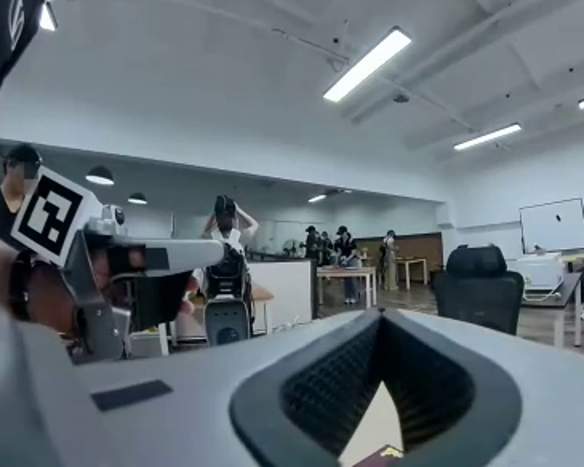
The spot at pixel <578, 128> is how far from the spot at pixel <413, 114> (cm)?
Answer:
Around 318.8 cm.
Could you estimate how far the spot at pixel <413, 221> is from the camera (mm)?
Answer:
Around 5615 mm.
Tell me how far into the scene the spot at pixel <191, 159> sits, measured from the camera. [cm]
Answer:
Around 309.5 cm.
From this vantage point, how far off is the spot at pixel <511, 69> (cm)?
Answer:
Around 184.1 cm.
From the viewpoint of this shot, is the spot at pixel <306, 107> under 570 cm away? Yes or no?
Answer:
Yes.
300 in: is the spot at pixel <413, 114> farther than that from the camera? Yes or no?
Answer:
No.
